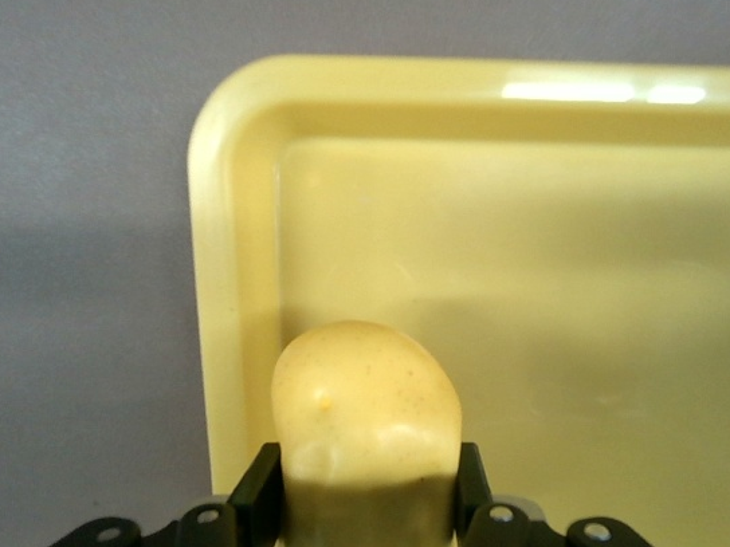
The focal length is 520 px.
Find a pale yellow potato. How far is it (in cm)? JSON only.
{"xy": [367, 410], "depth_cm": 13.0}
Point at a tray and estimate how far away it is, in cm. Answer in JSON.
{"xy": [596, 236], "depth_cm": 21.6}
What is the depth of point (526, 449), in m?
0.233
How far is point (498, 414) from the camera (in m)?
0.228
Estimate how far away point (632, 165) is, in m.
0.210
